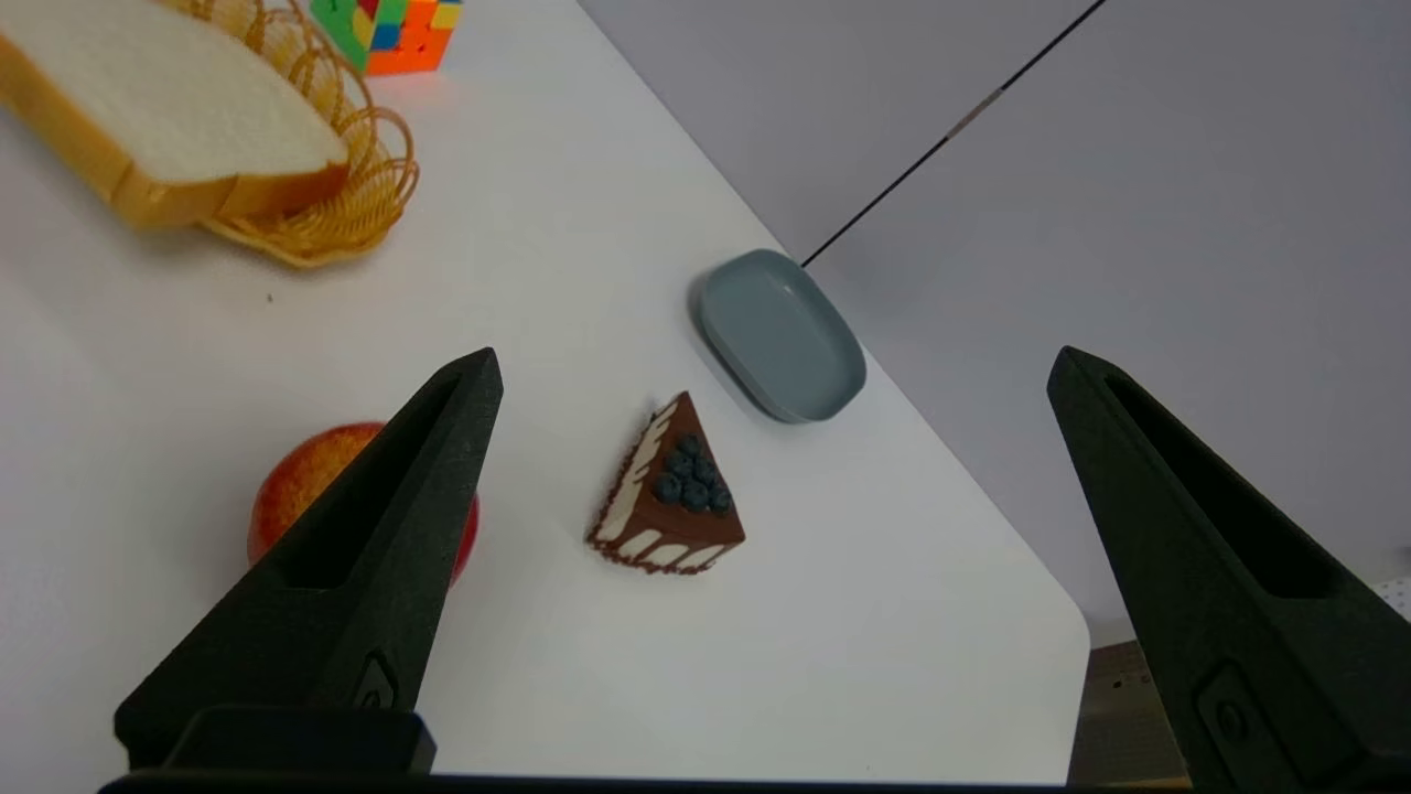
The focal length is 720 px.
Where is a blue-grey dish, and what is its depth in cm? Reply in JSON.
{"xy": [781, 338], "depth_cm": 54.1}
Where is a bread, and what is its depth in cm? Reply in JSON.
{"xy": [173, 119], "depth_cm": 26.4}
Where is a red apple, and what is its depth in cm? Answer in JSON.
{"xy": [311, 467], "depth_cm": 24.5}
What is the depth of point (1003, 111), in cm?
47.5
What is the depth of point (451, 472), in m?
0.096
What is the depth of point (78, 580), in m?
0.246
